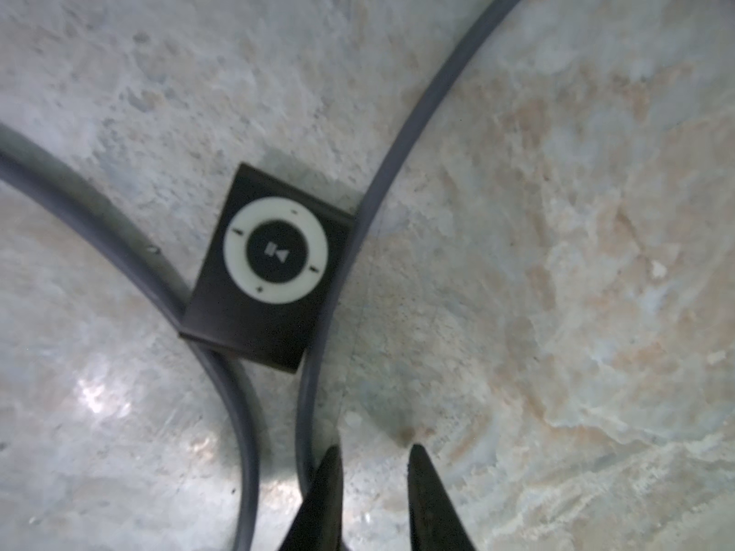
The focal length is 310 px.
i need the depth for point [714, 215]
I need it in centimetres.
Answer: It's 11.6 cm away.
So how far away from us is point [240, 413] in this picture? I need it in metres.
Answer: Somewhere near 0.086 m.
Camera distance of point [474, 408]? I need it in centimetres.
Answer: 10.6 cm from the camera.
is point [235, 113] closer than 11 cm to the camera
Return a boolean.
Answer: true
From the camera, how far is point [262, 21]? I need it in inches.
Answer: I'd estimate 3.1 in.
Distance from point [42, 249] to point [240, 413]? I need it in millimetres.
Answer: I get 61 mm.
